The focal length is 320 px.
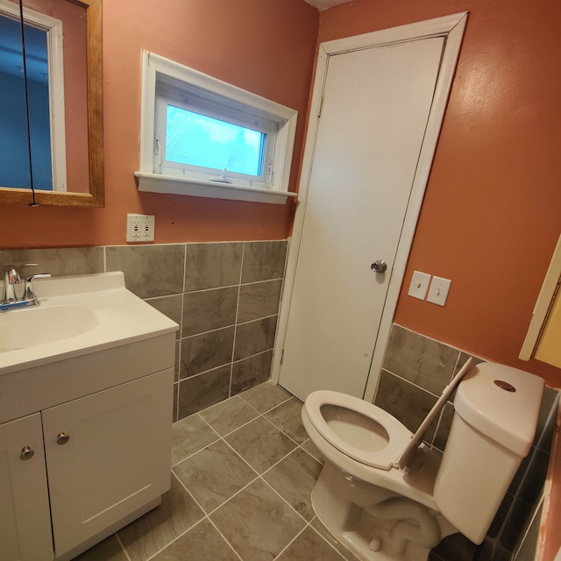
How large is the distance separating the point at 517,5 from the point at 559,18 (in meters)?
0.15

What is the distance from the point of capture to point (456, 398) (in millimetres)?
908

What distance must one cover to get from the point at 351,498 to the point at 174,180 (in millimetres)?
1409

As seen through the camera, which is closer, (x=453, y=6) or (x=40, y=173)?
(x=40, y=173)

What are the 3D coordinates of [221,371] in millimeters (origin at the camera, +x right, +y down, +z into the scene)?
(-341, 523, 1856)

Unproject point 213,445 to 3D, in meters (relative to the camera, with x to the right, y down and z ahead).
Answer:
(-0.33, 0.82, 1.61)

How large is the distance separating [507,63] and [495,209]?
1.69ft

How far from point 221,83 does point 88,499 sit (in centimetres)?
160

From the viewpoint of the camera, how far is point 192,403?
177 centimetres

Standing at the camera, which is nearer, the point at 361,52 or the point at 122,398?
the point at 122,398

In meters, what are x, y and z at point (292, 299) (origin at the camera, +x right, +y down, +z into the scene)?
(0.07, 0.12, 1.97)

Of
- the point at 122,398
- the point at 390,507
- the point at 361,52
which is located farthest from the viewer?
the point at 361,52

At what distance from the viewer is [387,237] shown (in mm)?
1524

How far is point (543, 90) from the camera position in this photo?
111 centimetres

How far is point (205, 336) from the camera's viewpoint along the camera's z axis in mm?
1706

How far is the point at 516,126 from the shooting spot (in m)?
1.17

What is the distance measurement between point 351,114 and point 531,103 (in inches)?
28.7

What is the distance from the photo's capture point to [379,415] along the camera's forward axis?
137cm

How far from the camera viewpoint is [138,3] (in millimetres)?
1129

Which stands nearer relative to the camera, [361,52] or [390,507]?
[390,507]

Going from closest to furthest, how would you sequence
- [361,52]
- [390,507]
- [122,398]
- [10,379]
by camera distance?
[10,379] → [122,398] → [390,507] → [361,52]

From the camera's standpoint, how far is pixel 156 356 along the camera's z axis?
1020mm

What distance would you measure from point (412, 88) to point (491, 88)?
0.30 meters
